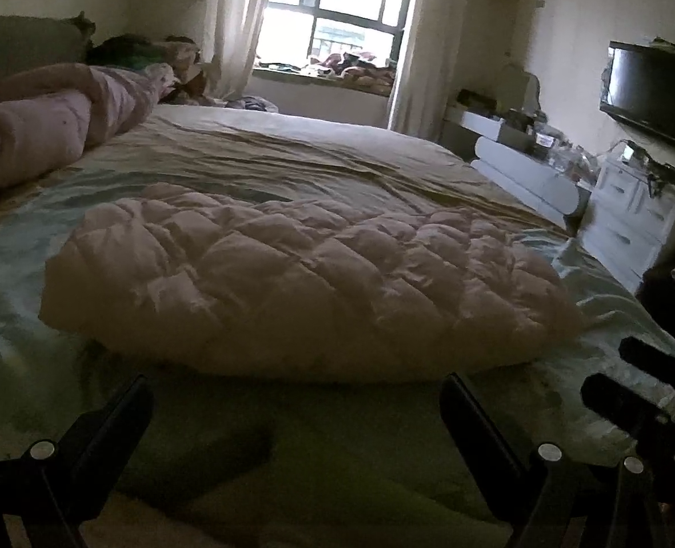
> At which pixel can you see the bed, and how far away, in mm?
(330,152), 1090 mm
